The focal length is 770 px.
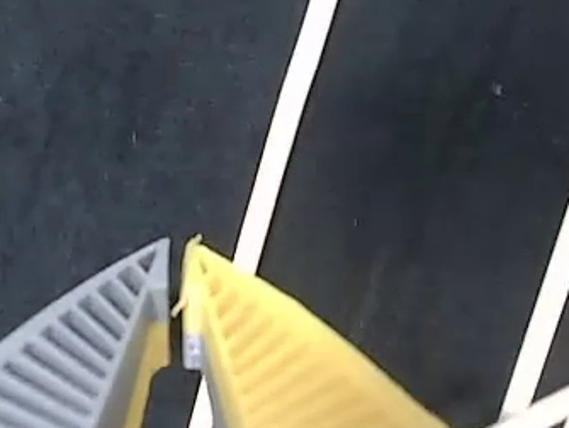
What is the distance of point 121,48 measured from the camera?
0.542ft

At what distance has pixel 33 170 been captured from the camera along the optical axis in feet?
0.563

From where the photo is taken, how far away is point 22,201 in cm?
17.3

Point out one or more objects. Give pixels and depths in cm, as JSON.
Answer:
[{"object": "chopstick", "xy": [320, 33], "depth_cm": 16.7}]

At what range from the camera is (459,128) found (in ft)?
0.573

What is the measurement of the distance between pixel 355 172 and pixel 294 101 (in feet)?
0.071

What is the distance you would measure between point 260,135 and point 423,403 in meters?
0.076

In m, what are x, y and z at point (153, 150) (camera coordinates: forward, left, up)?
(0.172, 0.029, 0.014)

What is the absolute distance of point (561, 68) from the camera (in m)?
0.172

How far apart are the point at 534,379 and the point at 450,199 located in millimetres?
48

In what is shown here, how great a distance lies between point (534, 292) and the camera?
0.611ft

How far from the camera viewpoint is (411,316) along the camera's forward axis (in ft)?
0.612

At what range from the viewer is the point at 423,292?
0.607 feet

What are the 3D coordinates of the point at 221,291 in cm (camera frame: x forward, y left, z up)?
(12.6, 1.0, -1.3)

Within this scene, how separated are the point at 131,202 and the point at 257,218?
29 millimetres
